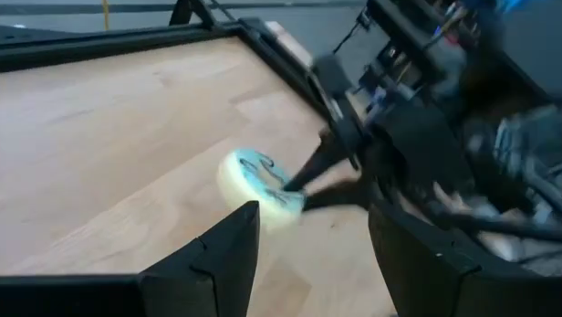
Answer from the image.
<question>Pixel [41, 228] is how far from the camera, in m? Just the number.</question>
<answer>0.214</answer>
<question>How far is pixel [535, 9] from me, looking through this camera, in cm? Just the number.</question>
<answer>16.0</answer>
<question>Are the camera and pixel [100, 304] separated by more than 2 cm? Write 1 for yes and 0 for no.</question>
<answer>1</answer>
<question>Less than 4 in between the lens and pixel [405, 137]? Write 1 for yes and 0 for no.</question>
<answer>0</answer>
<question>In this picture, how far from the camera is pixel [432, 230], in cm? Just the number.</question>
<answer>7.9</answer>
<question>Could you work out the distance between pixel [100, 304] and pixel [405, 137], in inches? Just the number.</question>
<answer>7.4</answer>
